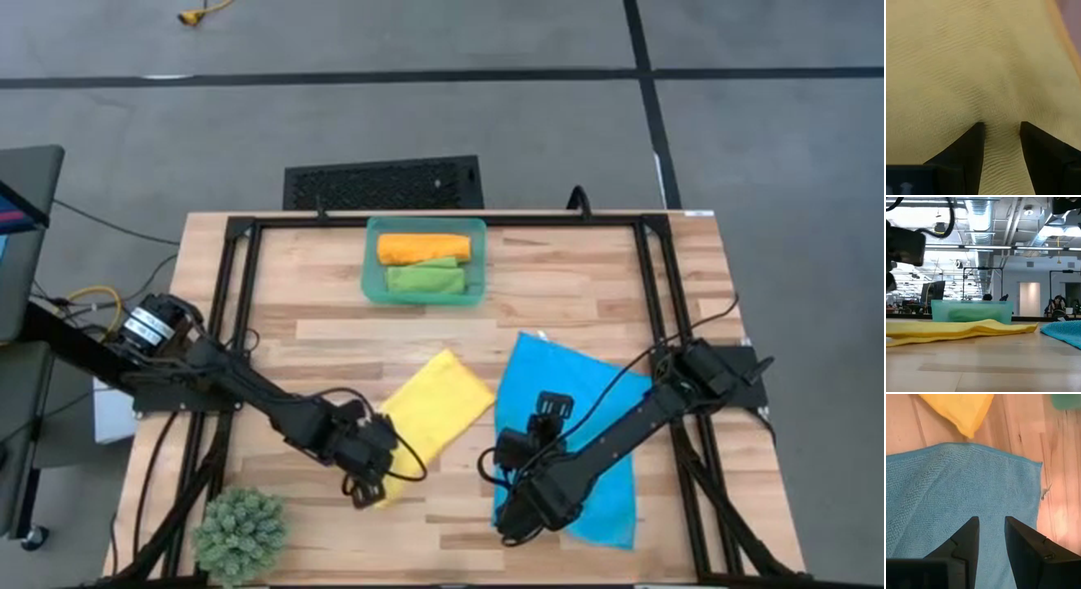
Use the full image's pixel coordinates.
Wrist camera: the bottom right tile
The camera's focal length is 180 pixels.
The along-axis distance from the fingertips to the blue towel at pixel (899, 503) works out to 4.7 centimetres.
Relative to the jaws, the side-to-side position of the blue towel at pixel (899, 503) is 7.8 centimetres to the left.
